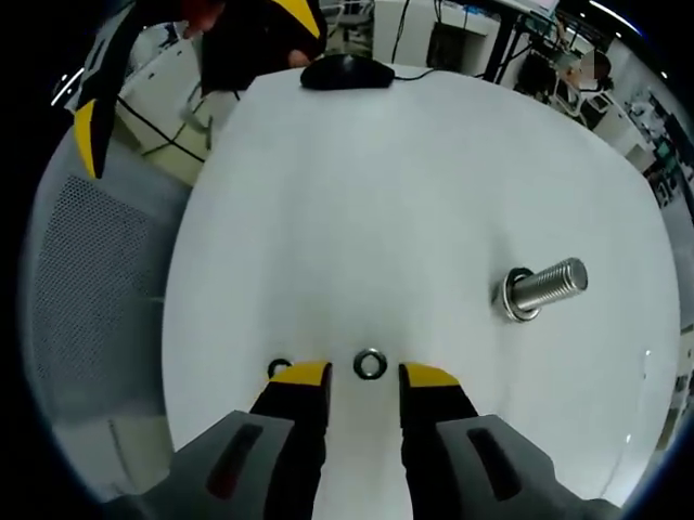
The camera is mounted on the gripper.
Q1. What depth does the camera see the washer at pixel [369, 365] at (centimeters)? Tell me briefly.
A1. It's about 12.3 centimetres away.

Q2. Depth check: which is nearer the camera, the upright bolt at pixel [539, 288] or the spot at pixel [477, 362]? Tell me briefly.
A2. The upright bolt at pixel [539, 288] is in front.

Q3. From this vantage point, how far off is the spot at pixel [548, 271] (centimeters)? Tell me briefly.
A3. 8.8 centimetres.

